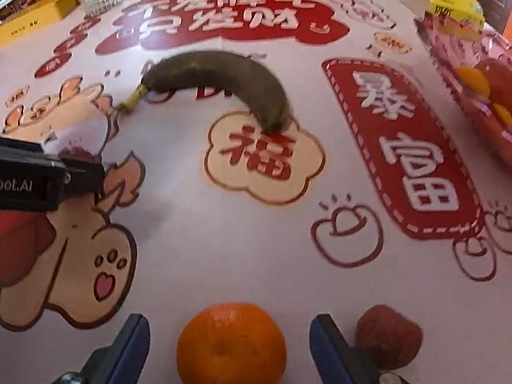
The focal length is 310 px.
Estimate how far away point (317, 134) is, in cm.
20.6
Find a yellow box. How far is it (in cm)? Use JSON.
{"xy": [37, 19], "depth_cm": 41.8}
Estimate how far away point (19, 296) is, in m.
0.162
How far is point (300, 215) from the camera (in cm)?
17.5
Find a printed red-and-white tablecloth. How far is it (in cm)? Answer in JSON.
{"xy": [254, 244], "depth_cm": 16.8}
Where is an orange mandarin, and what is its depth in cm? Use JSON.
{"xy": [231, 356], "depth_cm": 10.7}
